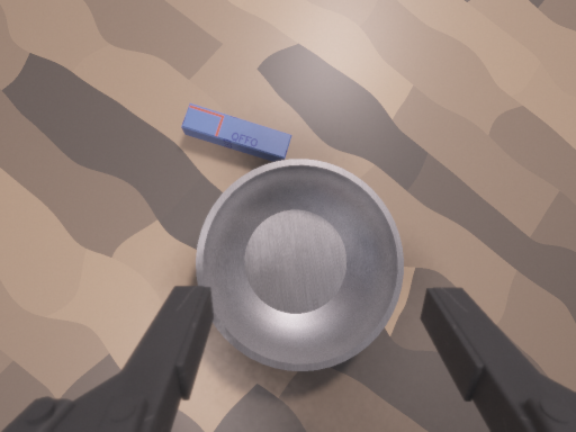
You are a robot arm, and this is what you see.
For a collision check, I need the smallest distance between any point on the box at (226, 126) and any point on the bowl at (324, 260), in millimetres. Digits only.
11
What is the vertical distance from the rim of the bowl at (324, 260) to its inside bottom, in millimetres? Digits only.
27
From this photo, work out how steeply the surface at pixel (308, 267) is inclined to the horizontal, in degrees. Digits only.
0
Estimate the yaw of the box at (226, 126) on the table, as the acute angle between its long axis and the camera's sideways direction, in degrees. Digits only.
16
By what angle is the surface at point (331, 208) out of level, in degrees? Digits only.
35
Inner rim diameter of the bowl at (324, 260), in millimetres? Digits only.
102
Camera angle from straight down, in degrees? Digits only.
10
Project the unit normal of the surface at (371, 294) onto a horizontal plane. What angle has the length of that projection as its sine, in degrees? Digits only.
51
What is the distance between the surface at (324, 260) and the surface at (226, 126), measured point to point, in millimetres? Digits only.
99
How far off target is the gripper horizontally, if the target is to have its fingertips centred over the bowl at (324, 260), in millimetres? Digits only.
15
